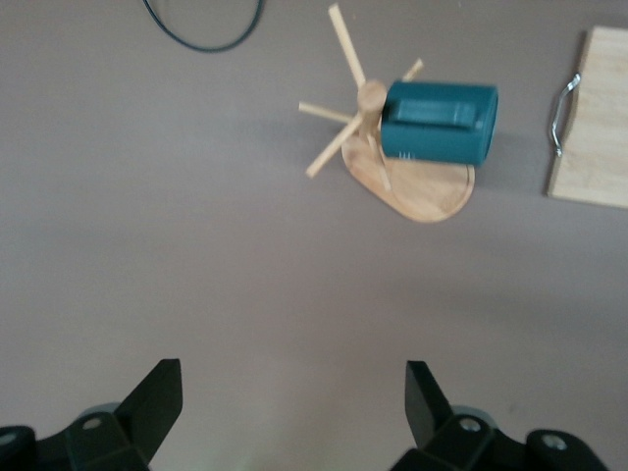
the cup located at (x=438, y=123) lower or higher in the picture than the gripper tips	higher
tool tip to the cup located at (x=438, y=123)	0.267 meters
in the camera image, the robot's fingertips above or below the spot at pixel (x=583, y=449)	above
